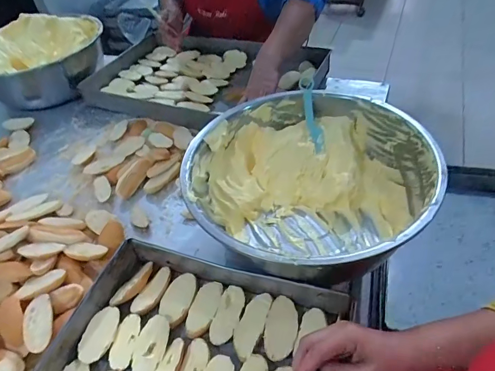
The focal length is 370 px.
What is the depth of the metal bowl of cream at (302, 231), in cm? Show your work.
Opposite edges: (179, 184), (447, 184)
Real span ≈ 44.3 cm
Apparent span = 447 - 179 = 268 px
Depth = focal length × real span / apparent span = 370 × 44.3 / 268 = 61.2 cm
